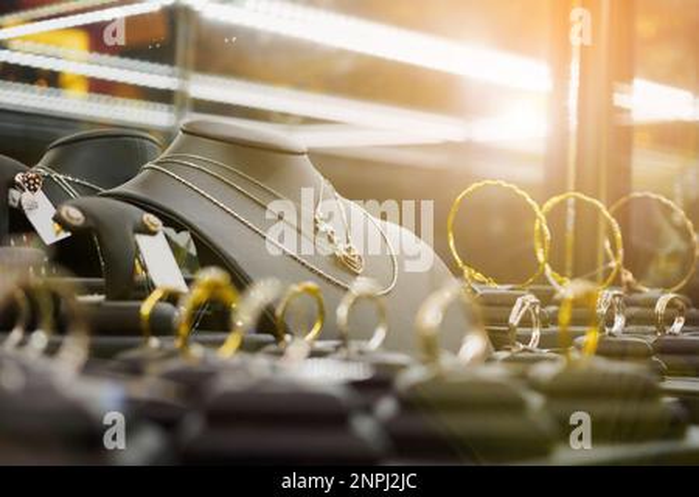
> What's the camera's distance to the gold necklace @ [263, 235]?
Around 34.5 inches.
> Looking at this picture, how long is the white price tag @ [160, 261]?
Around 1.4 inches.
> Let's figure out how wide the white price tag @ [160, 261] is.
Around 0.6 inches.
